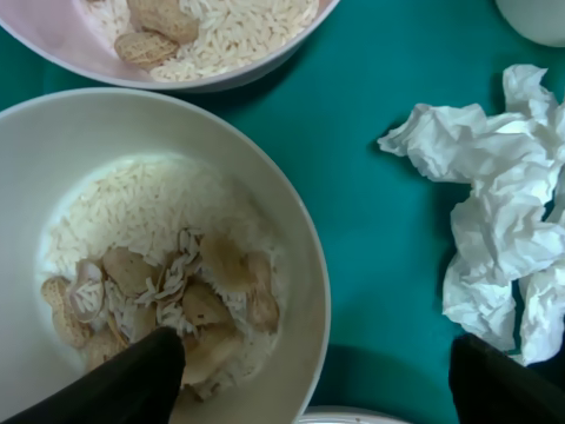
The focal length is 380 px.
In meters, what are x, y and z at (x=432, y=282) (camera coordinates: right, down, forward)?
(0.061, 0.029, 0.151)

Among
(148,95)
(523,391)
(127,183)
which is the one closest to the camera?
(523,391)

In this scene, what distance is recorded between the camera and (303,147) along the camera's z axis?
0.151 m

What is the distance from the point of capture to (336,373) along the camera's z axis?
0.154m

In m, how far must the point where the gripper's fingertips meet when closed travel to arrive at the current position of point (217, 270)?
0.056

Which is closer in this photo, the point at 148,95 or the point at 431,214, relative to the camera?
the point at 148,95

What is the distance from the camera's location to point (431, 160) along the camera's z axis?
0.131 meters

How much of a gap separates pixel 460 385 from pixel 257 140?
0.356 feet

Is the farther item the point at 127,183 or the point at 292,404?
the point at 127,183

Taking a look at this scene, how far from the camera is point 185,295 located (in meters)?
0.140

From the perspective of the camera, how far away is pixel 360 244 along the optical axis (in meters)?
0.152

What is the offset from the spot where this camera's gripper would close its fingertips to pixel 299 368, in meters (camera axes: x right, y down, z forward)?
(-0.003, 0.015, 0.024)

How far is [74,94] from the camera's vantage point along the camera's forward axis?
4.12 inches

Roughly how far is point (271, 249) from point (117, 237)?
0.056 m

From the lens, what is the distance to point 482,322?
144 mm

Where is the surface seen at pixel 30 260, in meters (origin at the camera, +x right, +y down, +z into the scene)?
(-0.087, 0.017, 0.140)

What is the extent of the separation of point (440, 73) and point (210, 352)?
0.453 ft

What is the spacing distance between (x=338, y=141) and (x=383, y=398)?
106 mm

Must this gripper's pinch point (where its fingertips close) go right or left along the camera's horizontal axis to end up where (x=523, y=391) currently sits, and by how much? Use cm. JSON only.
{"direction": "right", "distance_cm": 3.4}

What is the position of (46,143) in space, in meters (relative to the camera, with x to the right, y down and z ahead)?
(-0.070, -0.020, 0.120)

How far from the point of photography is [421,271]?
151mm

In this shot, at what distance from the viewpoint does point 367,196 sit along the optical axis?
5.94 inches

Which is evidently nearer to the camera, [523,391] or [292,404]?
[523,391]

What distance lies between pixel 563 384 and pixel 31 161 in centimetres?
20.9

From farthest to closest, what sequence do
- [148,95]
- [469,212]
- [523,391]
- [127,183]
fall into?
[127,183] → [469,212] → [148,95] → [523,391]

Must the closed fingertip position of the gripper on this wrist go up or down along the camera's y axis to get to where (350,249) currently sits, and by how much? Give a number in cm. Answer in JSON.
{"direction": "up", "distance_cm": 1.9}

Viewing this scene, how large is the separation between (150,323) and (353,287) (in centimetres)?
7.7
